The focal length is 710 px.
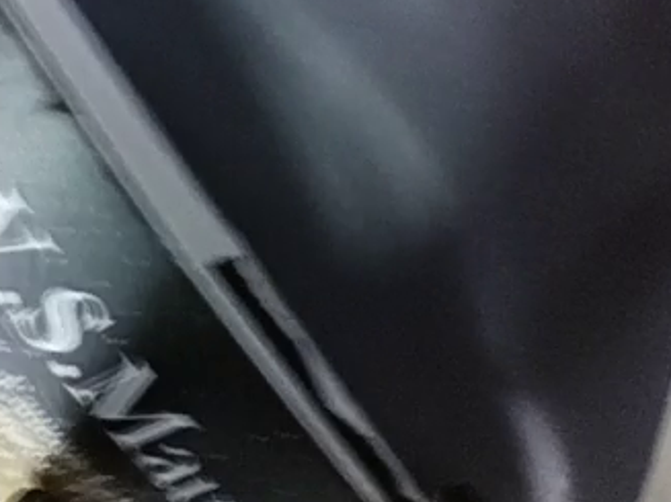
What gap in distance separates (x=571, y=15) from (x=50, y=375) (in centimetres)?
9.9

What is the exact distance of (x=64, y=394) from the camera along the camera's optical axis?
0.08 m

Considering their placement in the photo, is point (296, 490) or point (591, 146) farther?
point (591, 146)

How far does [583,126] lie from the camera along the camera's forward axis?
117mm

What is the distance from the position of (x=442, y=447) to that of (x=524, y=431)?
0.02 metres

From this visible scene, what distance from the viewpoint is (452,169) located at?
0.12 meters

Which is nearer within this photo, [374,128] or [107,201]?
[107,201]

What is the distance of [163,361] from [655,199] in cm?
8.9

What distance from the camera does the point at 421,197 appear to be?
0.399 feet

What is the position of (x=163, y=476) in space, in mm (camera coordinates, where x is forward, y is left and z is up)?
(88, 22, -30)

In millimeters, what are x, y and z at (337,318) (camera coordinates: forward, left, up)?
(128, 0, -12)

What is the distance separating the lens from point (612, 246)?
12.1cm

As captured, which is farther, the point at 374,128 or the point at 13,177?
the point at 374,128

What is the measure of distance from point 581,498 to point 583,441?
13 mm

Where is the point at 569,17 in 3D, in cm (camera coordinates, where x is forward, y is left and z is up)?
(11.3, -4.1, 3.9)

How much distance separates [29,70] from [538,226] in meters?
0.09

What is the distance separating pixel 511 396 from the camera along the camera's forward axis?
12.8 centimetres

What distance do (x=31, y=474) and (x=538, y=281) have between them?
0.09 meters

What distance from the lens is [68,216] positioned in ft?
0.24

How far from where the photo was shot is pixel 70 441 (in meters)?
0.09

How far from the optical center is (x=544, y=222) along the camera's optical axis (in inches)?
4.75
